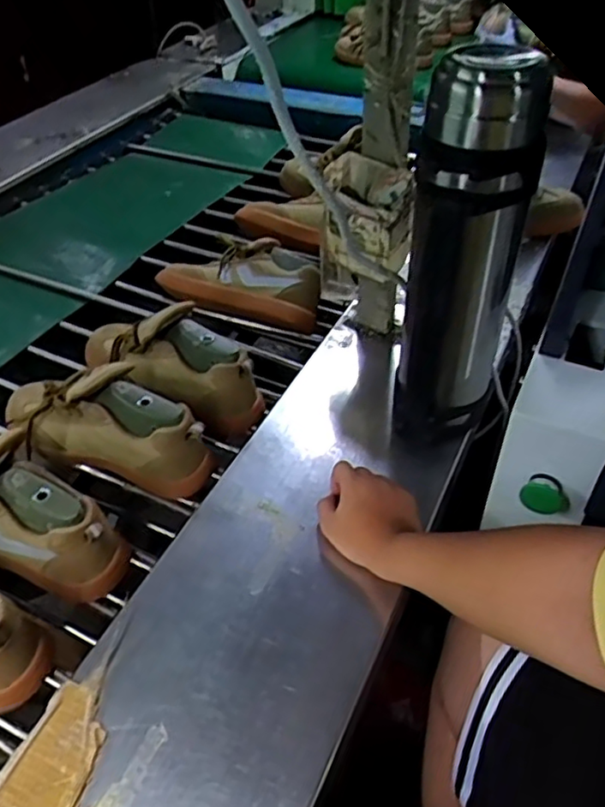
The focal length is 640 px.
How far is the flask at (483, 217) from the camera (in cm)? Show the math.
Edge pixels: (498, 44), (433, 439)
Real size across the line of sight ≈ 41.1 cm
Size in the image = √((498 - 433)² + (439 - 44)²) = 400 px
Depth = focal length · real size / size in the image = 640 · 41.1 / 400 = 65.8 cm
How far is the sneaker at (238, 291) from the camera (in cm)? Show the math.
Edge pixels: (157, 273), (316, 315)
Real size across the line of sight ≈ 26.6 cm
Size in the image = √((316 - 157)² + (315 - 273)²) = 164 px
Depth = focal length · real size / size in the image = 640 · 26.6 / 164 = 103.8 cm
